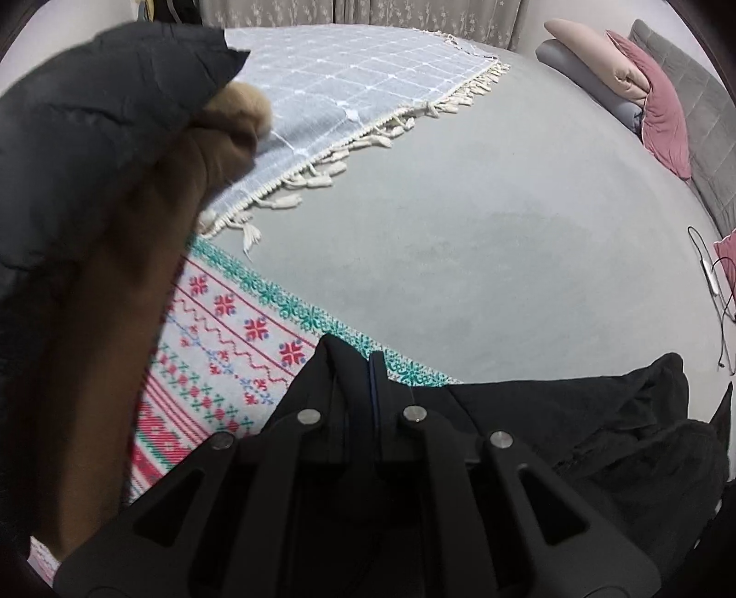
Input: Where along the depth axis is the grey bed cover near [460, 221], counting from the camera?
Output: Around 8.8 inches.
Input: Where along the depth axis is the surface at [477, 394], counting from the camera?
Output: Around 5.2 inches.
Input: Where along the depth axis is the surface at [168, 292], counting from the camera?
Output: Around 6.3 inches.
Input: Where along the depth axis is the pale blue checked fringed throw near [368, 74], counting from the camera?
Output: Around 14.3 inches.
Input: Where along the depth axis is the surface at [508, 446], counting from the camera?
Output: Around 2.5 inches.
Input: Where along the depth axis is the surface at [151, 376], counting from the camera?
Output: Around 5.5 inches.
